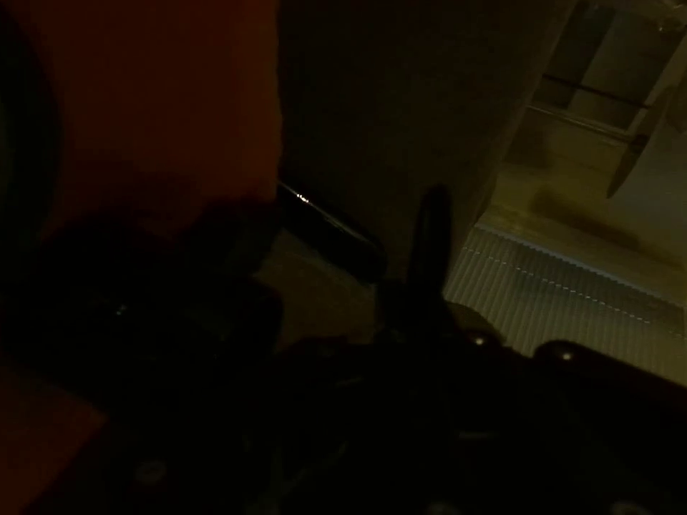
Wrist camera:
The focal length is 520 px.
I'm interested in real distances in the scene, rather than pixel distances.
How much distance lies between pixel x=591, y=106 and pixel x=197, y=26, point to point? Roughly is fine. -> 178 cm
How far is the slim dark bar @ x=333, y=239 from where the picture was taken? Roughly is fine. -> 50 cm
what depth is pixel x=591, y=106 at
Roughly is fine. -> 173 cm
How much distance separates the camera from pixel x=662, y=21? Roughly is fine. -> 111 cm
